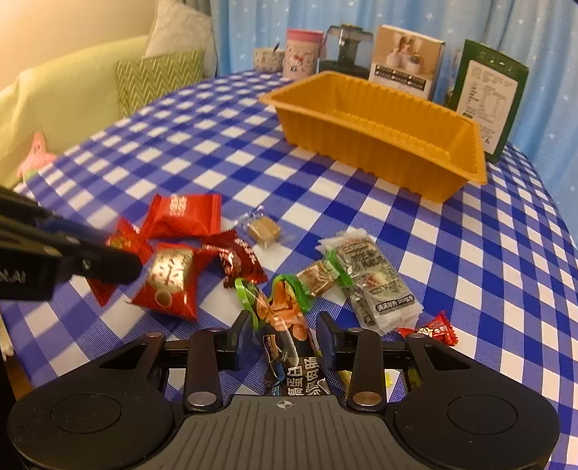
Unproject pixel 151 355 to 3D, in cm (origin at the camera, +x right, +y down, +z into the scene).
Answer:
(-4.0, 3.5, 7.0)

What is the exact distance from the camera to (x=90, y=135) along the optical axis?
3.370 feet

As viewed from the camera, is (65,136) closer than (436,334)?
No

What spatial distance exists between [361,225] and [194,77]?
121.3 cm

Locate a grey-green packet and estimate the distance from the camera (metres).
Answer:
(370, 281), 0.182 metres

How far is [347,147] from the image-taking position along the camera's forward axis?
1.003ft

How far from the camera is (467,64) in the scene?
33.1 cm

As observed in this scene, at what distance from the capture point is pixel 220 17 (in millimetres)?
1053

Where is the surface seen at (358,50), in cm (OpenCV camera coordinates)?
(16.2, -42.8, 53.8)

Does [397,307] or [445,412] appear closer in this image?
[445,412]

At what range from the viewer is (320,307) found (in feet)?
0.622

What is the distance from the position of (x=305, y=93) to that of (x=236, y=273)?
0.305 m

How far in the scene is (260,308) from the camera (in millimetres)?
168

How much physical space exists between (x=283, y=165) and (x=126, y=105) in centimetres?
114.2

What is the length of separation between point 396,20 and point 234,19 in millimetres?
787

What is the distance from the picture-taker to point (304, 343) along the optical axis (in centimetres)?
14.7

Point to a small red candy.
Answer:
(434,331)

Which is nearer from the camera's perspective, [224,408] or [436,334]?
[224,408]

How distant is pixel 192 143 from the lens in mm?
351
